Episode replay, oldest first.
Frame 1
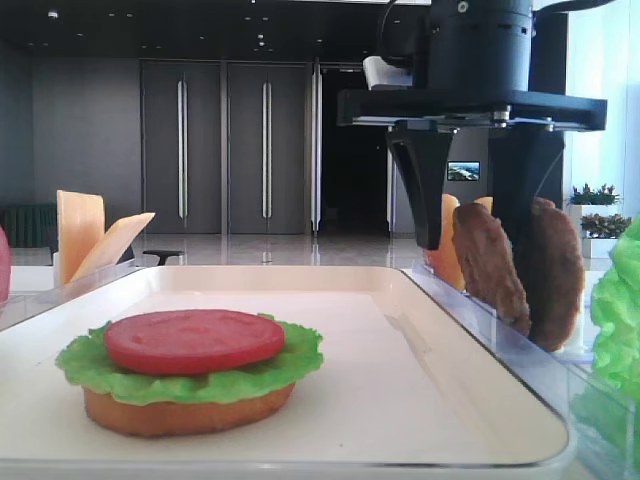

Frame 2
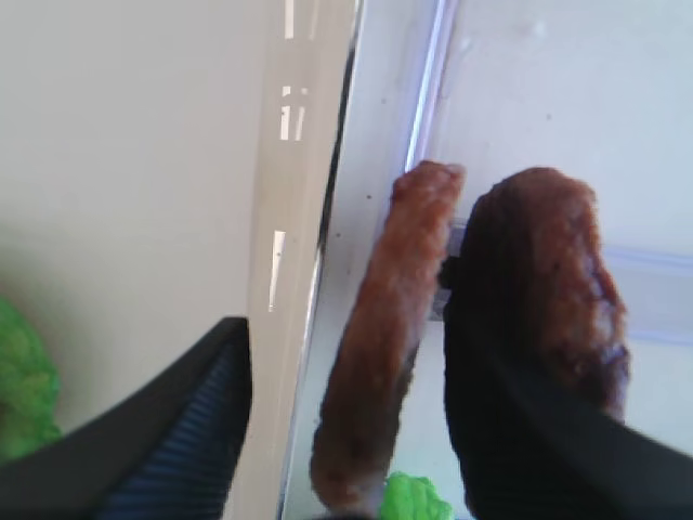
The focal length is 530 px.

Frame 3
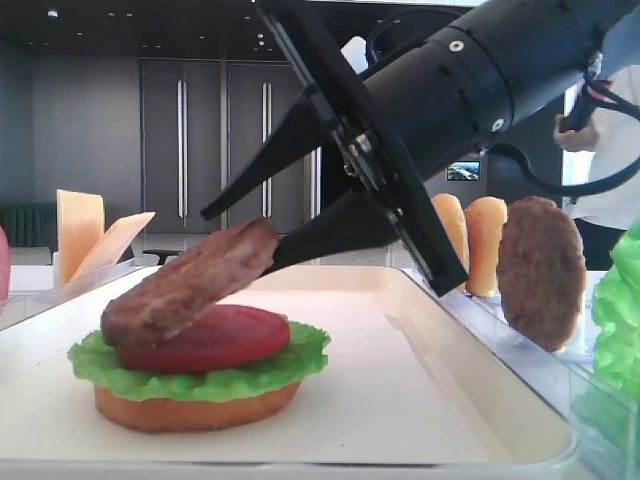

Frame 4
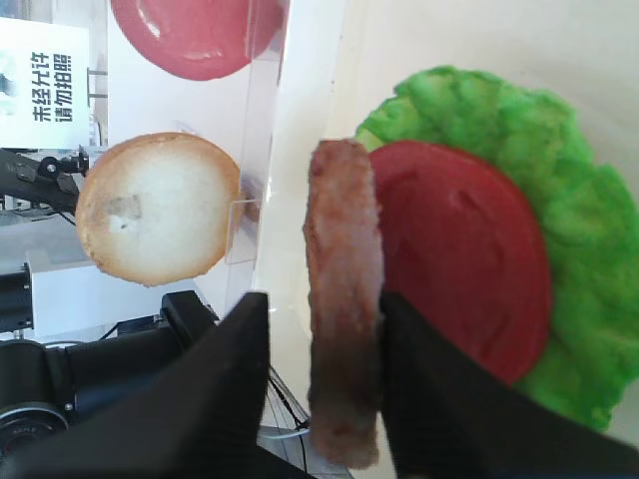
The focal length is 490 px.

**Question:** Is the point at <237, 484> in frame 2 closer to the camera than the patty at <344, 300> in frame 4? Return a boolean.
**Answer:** false

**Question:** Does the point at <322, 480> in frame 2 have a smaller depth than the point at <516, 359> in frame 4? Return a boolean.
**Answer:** true

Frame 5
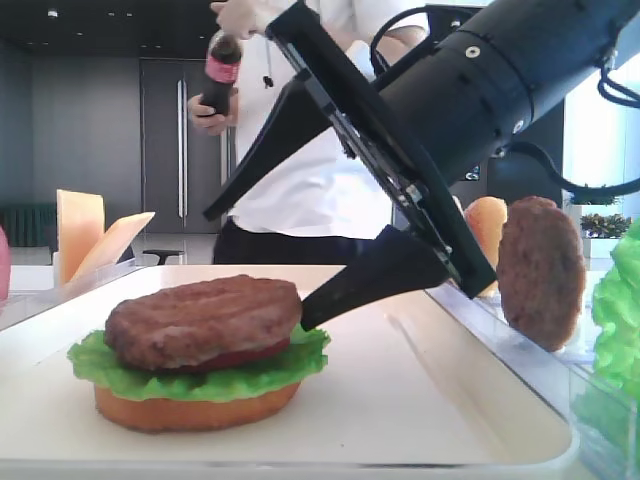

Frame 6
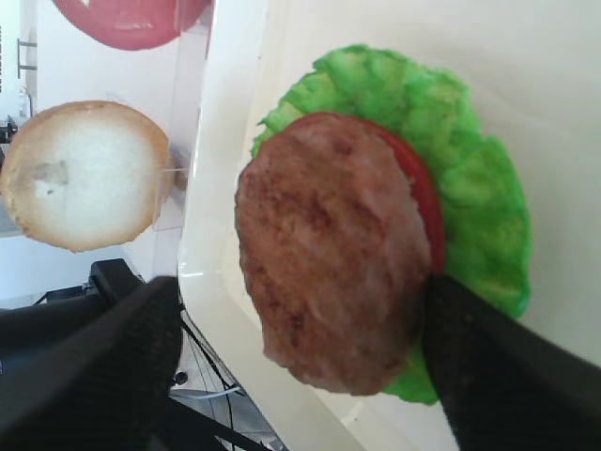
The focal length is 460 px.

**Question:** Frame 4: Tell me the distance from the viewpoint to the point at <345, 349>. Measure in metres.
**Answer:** 0.113 meters

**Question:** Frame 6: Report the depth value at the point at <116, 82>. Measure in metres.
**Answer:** 0.386 meters

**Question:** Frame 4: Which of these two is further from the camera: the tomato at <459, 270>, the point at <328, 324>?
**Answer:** the tomato at <459, 270>

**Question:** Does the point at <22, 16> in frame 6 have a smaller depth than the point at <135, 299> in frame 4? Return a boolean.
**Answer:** false

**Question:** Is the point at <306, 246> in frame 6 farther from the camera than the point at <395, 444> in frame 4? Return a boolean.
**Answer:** true

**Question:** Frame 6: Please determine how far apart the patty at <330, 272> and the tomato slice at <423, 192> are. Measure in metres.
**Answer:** 0.037 meters

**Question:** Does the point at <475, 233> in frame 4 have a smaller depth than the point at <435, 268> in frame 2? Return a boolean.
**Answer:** false

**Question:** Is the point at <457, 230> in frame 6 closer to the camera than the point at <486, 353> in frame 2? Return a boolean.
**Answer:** false

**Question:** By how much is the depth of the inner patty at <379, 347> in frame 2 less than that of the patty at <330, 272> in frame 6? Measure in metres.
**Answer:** 0.028 meters

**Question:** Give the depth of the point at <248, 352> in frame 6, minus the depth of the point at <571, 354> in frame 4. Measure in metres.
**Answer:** 0.122 meters

